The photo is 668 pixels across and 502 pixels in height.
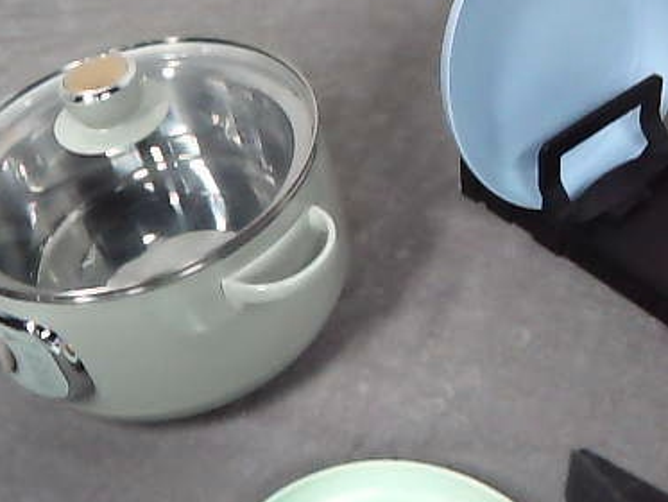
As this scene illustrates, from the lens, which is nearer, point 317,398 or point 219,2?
point 317,398

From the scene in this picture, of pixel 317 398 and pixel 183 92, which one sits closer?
pixel 317 398

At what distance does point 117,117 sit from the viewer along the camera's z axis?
453 millimetres

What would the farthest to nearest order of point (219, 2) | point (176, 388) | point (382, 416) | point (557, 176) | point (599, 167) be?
1. point (219, 2)
2. point (599, 167)
3. point (557, 176)
4. point (382, 416)
5. point (176, 388)

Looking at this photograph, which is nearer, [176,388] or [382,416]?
[176,388]

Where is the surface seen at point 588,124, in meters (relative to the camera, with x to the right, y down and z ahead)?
(0.162, -0.080, 0.539)

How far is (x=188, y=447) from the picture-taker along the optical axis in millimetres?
495

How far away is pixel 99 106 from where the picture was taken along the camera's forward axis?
0.45 meters

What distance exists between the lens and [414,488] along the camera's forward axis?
17.23 inches

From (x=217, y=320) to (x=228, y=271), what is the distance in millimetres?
30

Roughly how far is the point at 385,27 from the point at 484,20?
0.29m

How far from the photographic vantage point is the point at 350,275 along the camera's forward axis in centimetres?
57.6

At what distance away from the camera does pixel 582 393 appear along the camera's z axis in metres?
0.49

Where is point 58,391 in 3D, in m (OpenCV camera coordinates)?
(-0.161, 0.082, 0.460)

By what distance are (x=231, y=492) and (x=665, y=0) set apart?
1.399 ft

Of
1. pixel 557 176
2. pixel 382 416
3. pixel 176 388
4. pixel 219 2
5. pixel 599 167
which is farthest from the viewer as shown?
pixel 219 2

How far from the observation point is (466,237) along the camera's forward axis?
1.921ft

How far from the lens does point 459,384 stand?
0.50 m

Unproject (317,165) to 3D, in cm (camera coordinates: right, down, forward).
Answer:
(-0.9, -4.9, 46.9)

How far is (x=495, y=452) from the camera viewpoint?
0.47m

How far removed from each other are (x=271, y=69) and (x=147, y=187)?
5.23 inches

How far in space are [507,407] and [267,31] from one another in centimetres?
49.2

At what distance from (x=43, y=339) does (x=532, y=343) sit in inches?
11.56
